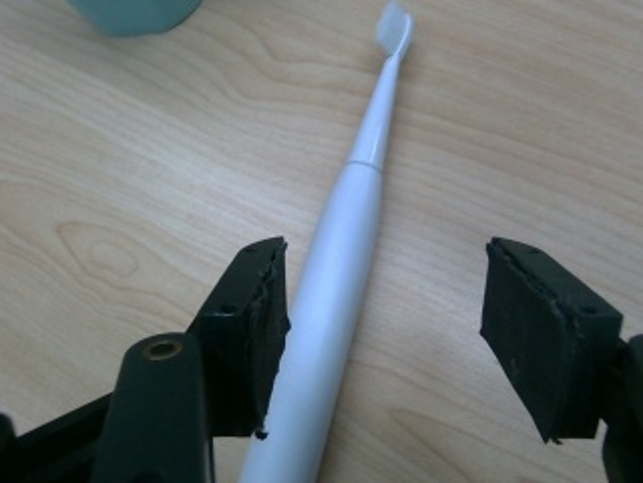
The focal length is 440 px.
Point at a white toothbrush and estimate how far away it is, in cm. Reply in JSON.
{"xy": [350, 220], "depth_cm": 16.4}
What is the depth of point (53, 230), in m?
0.195
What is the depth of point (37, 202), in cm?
20.0
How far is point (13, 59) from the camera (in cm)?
22.7
